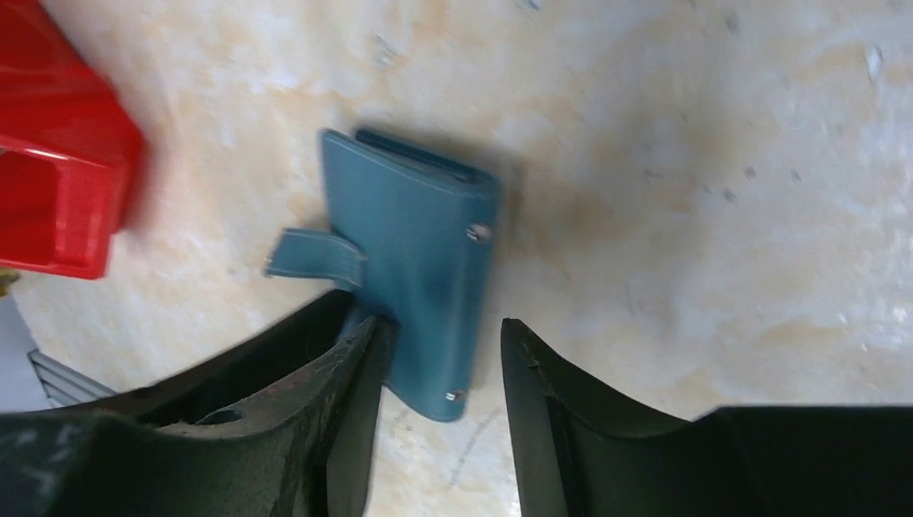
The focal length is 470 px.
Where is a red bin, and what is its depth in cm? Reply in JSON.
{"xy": [71, 139], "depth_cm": 24.1}
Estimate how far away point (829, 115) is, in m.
0.108
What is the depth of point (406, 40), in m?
0.160
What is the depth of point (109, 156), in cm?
24.7
